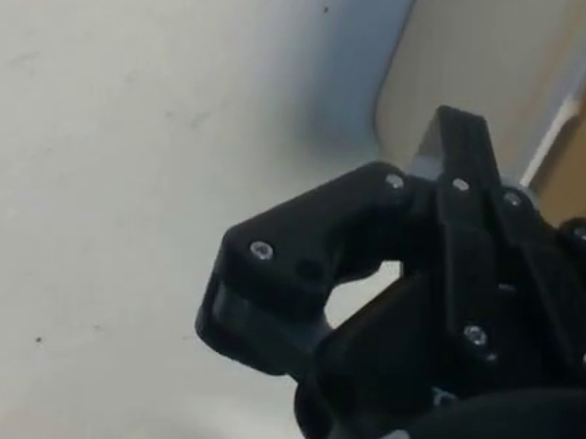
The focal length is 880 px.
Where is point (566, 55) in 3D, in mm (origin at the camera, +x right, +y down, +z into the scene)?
(116, -69, 376)

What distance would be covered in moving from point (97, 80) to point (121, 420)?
11.28 inches

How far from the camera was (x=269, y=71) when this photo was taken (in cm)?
47.6

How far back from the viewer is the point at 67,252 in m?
0.494

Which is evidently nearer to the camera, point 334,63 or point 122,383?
point 334,63

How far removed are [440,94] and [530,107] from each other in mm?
76

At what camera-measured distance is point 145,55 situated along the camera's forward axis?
17.06 inches

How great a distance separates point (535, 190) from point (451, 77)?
0.263ft

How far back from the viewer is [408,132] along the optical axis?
49.7 centimetres

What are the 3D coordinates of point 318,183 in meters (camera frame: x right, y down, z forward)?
(0.016, -0.023, 0.555)

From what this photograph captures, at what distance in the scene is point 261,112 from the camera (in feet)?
1.617

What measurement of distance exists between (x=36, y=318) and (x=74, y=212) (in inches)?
3.11

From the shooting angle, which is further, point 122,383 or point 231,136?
point 122,383

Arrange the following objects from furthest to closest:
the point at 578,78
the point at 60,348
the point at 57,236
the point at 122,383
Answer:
the point at 122,383
the point at 60,348
the point at 57,236
the point at 578,78

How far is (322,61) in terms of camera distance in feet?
1.604

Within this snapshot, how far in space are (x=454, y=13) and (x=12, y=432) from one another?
37.7 cm

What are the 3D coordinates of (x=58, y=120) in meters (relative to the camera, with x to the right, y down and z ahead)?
(-0.112, -0.047, 0.434)

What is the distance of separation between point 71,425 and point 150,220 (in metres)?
0.180

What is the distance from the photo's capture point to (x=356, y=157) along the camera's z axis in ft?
1.821

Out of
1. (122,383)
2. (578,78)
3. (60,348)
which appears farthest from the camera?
(122,383)

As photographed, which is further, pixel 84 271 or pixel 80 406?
pixel 80 406

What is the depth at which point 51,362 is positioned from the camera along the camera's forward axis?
1.798 ft

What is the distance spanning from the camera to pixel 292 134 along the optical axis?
1.691ft
